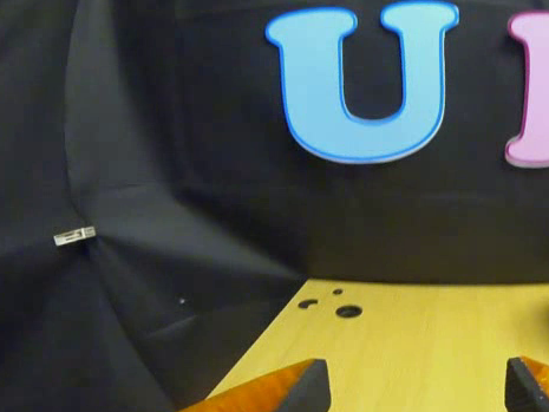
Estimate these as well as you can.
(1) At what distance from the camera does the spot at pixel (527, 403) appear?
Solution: approx. 0.087 meters
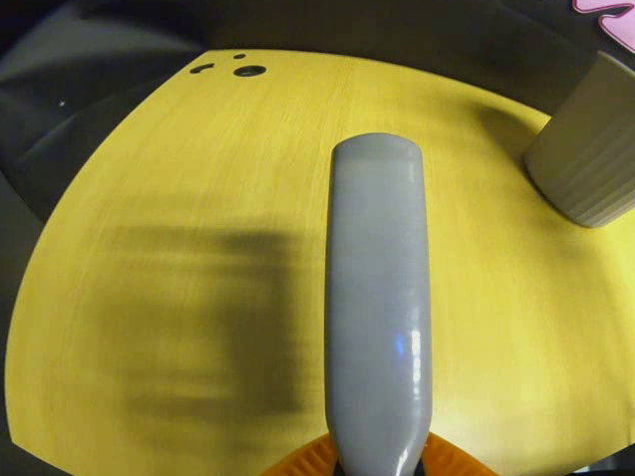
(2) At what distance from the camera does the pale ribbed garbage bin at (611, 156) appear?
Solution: approx. 0.248 meters
